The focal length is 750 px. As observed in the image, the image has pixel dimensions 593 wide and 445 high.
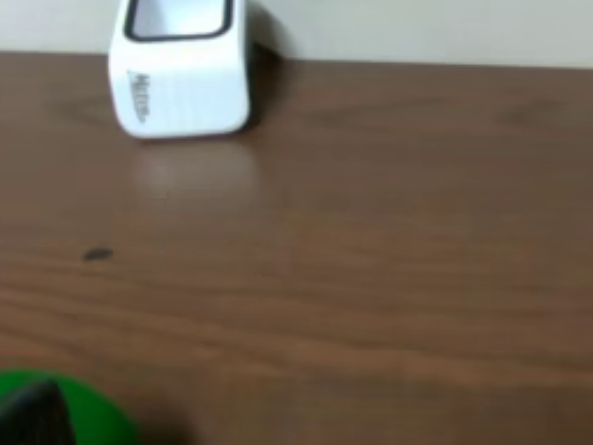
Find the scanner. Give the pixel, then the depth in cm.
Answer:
[188, 51], 49.9 cm

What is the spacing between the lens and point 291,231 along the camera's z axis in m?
0.426

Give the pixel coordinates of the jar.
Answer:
[77, 430]

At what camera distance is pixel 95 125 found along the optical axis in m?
0.563

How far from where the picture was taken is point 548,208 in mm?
417

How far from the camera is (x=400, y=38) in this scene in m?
0.597

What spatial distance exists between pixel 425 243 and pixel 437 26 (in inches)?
9.76

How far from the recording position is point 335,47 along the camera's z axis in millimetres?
616

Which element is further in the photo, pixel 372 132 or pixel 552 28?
pixel 552 28

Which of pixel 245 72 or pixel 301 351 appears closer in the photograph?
pixel 301 351

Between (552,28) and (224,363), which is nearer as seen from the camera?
(224,363)

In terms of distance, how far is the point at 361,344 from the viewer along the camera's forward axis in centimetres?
34.7

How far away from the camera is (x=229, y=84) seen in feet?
1.653

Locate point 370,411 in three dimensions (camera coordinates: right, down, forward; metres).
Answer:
(0.031, 0.078, 0.314)

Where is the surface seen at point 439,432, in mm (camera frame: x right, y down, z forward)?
(58, 84, 300)

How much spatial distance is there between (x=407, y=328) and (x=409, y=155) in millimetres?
164

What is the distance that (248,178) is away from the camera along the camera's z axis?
480 millimetres

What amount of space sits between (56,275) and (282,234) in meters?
0.117

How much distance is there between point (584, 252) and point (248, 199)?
0.651ft
